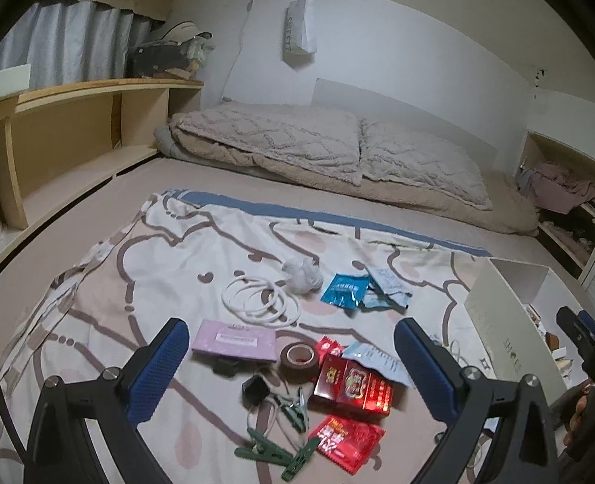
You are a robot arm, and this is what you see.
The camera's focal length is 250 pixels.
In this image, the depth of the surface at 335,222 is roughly 57.3 cm.
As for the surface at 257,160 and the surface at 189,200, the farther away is the surface at 257,160.
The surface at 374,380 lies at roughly 23.1 cm from the camera.
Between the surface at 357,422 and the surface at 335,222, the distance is 43.8 cm.
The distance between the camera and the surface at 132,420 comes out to 4.9 cm.
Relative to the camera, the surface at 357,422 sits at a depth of 20.6 cm.
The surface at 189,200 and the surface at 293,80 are 86.0 cm apart.
